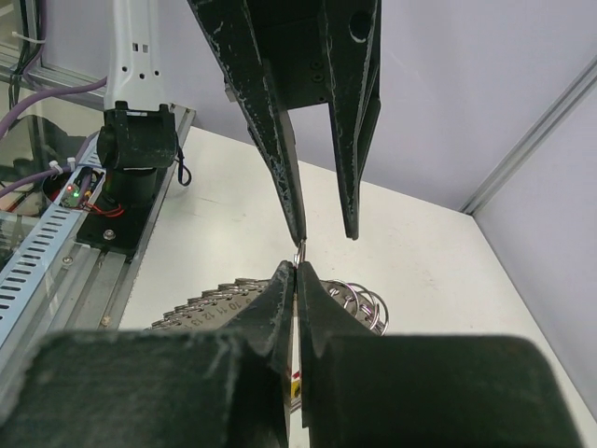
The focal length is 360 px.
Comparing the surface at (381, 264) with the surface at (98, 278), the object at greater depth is the surface at (381, 264).
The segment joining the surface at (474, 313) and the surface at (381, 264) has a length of 186 millimeters.
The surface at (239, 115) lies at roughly 763 millimeters from the camera.
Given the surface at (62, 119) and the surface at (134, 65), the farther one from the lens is the surface at (62, 119).
